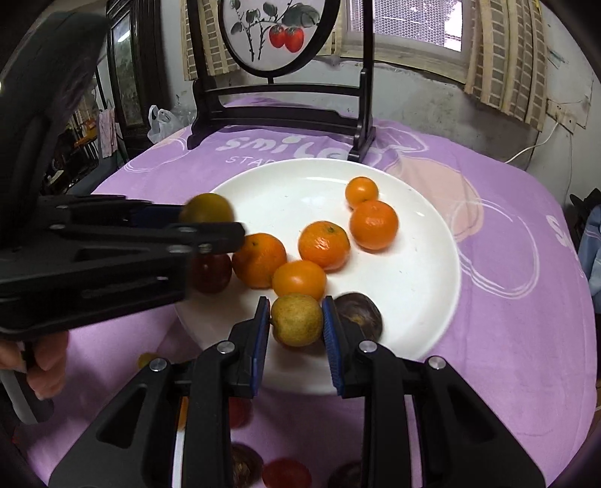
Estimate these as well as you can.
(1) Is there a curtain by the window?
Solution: Yes, there is.
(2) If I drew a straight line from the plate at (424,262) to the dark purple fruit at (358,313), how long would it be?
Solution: 96 mm
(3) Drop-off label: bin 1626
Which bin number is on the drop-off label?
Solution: Bin 1626
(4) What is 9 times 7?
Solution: 63
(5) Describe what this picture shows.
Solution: A black gripper reaches over a table with a purple cloth, where a white plate holds several orange and brownish fruits in front of a round painted screen on a dark stand.
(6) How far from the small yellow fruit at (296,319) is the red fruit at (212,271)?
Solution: 86 mm
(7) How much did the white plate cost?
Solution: Can't tell from the photo.
